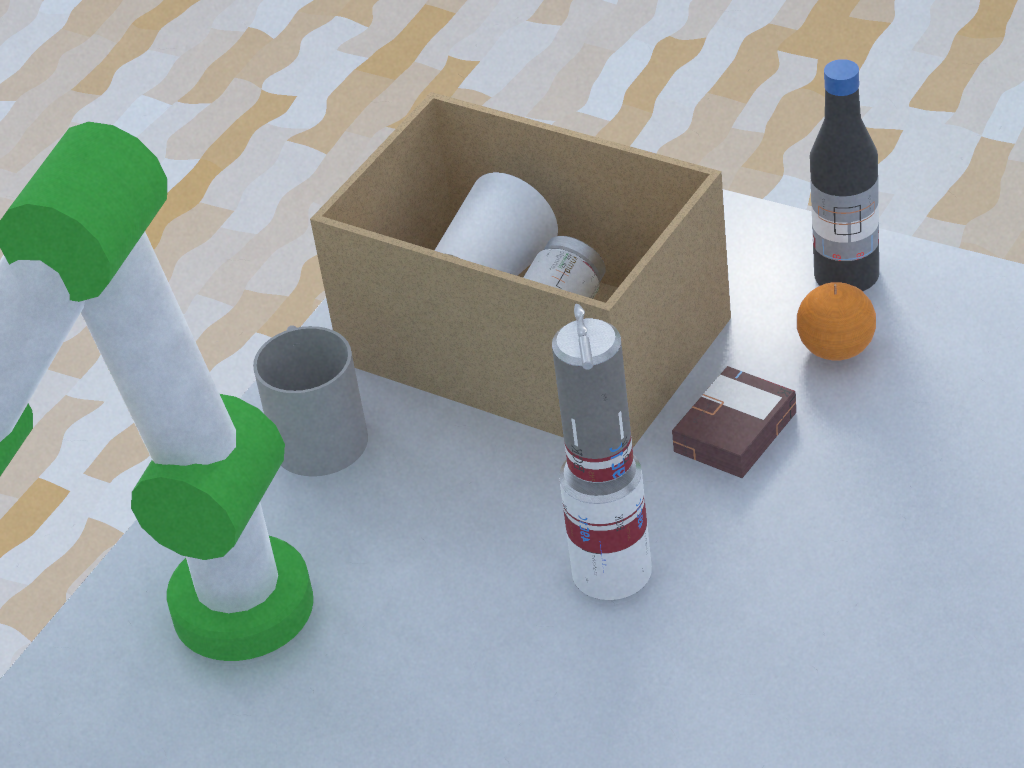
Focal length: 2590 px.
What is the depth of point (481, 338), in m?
2.238
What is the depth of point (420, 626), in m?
2.121
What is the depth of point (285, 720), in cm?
206.2
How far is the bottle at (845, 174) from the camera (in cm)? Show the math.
Actual span ≈ 5.9 cm
Edge pixels: (810, 176), (877, 174)
Span in the image = sqrt((877 - 810)^2 + (176 - 174)^2) = 67 px
Distance = focal length * actual span / span in the image = 2590 * 5.9 / 67 = 228.1 cm
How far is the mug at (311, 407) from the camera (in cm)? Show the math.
Actual span ≈ 13.2 cm
Edge pixels: (295, 326), (325, 474)
Span in the image = sqrt((325 - 295)^2 + (474 - 326)^2) = 151 px
Distance = focal length * actual span / span in the image = 2590 * 13.2 / 151 = 226.4 cm
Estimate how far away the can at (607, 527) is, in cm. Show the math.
Actual span ≈ 6.4 cm
Edge pixels: (566, 532), (646, 524)
Span in the image = sqrt((646 - 566)^2 + (532 - 524)^2) = 80 px
Distance = focal length * actual span / span in the image = 2590 * 6.4 / 80 = 207.2 cm
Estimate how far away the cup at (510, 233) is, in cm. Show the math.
Actual span ≈ 8.1 cm
Edge pixels: (462, 205), (539, 251)
Span in the image = sqrt((539 - 462)^2 + (251 - 205)^2) = 90 px
Distance = focal length * actual span / span in the image = 2590 * 8.1 / 90 = 233.1 cm
